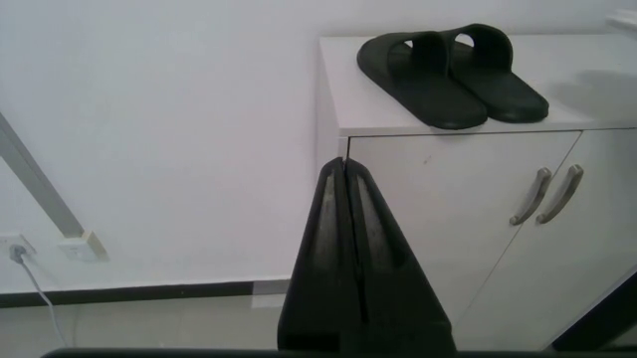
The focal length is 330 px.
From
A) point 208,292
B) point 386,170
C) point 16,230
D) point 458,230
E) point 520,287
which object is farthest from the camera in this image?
point 208,292

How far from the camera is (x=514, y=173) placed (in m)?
0.322

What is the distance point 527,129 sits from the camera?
28.7cm

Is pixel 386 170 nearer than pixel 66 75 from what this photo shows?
Yes

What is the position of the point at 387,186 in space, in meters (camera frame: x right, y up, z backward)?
(0.070, -0.003, -0.311)

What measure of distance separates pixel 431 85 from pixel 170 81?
0.368 meters

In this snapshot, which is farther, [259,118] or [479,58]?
[259,118]

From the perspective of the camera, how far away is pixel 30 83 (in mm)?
458

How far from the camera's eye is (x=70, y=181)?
56.9 centimetres

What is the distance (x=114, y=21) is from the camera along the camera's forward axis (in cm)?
42.0

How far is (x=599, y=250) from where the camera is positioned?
43.3 cm

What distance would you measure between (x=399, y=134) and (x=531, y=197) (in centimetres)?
18.4

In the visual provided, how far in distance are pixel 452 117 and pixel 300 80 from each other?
0.923 feet

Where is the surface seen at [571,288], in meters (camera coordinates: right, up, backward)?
(0.404, -0.167, -0.500)

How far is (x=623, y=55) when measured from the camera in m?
0.418

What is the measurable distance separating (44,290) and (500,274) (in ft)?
3.150

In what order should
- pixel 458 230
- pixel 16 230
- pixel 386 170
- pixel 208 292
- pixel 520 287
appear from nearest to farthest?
pixel 386 170 < pixel 458 230 < pixel 520 287 < pixel 16 230 < pixel 208 292

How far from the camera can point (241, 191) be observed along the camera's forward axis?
615 millimetres

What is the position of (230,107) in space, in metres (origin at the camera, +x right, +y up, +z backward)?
(-0.133, 0.118, -0.509)

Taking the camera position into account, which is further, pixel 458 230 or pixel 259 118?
pixel 259 118

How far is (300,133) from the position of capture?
1.793 feet

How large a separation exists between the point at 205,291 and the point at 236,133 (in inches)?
18.17

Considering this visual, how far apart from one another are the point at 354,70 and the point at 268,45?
0.166m
